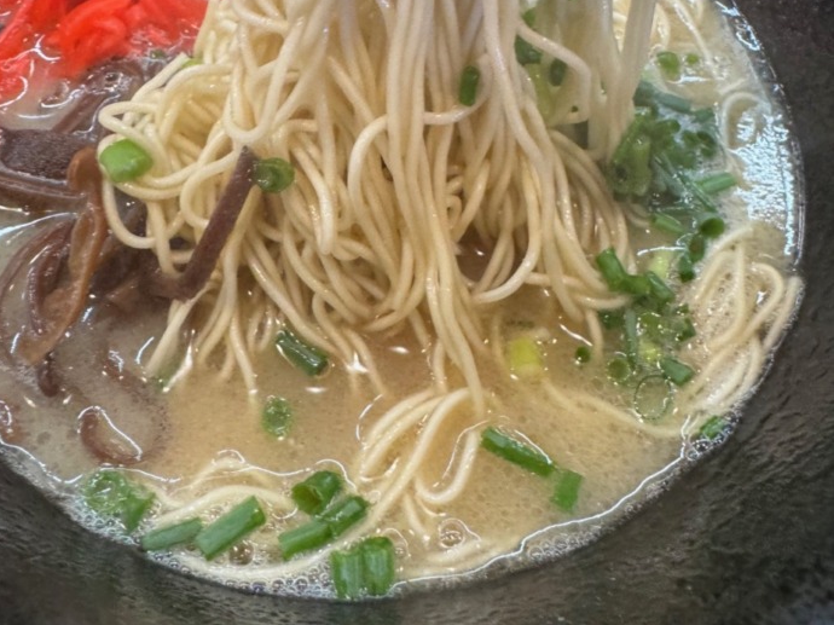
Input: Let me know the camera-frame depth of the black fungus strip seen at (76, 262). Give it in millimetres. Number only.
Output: 236
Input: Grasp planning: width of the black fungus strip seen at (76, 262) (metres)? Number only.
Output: 0.005
